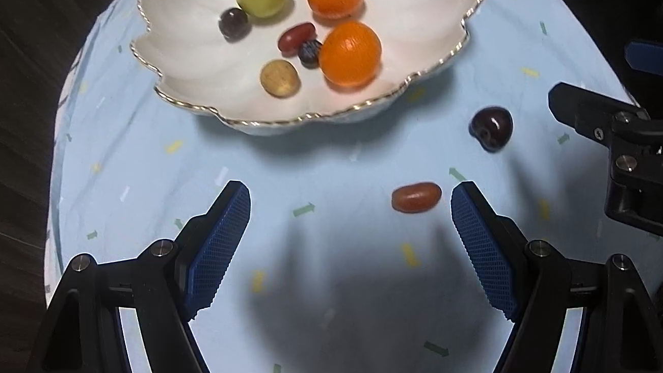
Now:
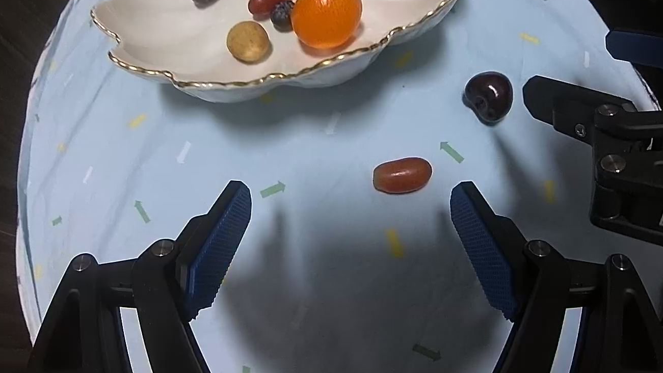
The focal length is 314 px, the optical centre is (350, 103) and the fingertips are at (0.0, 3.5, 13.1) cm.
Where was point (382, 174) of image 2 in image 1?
[399, 196]
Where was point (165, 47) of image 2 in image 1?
[201, 80]
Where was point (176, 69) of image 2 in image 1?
[218, 104]
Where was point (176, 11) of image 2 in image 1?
[208, 45]
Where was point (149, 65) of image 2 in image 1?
[193, 100]
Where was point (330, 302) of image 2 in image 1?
[352, 307]
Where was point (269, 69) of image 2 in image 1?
[301, 105]
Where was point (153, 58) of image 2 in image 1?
[192, 91]
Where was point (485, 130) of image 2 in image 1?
[488, 156]
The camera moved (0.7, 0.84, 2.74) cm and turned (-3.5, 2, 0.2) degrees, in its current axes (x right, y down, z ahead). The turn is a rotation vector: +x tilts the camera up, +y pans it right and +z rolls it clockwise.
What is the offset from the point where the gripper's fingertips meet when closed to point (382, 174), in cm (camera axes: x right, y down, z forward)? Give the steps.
In image 1: (399, 196)
Lens distortion: small
Without the rotation = (399, 196) rotated by (3.5, -2, -0.2) degrees = (387, 175)
Shift in x = 387 - 382 = 5 px, too small to triangulate
Estimated depth ≈ 15.8 cm
Right of the camera ≈ 1.7 cm
Down from the camera ≈ 3.7 cm
From the fingertips = (right, down, depth) - fingertips = (1.7, 3.7, 15.8) - (0.0, 3.5, 13.1) = (1.7, 0.2, 2.7) cm
Between the fingers? no
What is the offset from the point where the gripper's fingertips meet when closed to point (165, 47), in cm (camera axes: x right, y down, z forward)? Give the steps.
In image 1: (201, 80)
Lens distortion: too large to triangulate
Estimated depth ≈ 19.2 cm
Right of the camera ≈ -13.1 cm
Down from the camera ≈ -3.9 cm
From the fingertips = (right, down, depth) - fingertips = (-13.1, -3.9, 19.2) - (0.0, 3.5, 13.1) = (-13.1, -7.4, 6.1) cm
Between the fingers? no
